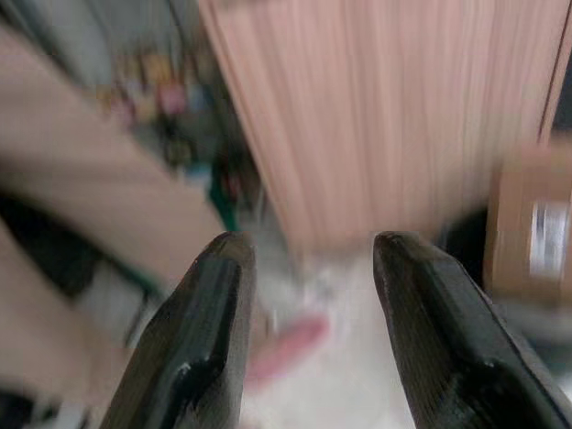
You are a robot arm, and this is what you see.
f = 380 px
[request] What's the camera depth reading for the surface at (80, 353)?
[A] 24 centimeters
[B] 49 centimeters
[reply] B
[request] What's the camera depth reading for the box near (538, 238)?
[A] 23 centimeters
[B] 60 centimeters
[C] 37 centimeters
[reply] B
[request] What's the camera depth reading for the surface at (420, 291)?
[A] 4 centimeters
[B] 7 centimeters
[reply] B
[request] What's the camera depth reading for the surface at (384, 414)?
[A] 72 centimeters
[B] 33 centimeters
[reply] A
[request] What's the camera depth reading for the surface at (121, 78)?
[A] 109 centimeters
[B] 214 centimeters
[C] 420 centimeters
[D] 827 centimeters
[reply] A
